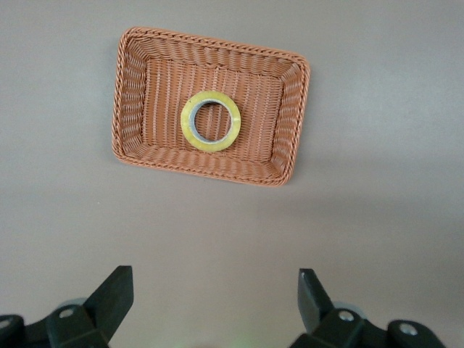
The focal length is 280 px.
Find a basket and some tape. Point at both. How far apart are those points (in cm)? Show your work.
Basket: pixel (164, 67), depth: about 55.2 cm
Tape: pixel (206, 97), depth: about 52.0 cm
Gap in the image plane: about 11.1 cm
Depth gap = 55.2 - 52.0 = 3.2 cm
Total distance = sqrt(gap in the image plane^2 + depth gap^2) = sqrt(11.1^2 + 3.2^2) = 11.6 cm
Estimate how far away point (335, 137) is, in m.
0.580
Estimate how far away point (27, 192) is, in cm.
60.1
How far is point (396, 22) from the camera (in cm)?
53.9
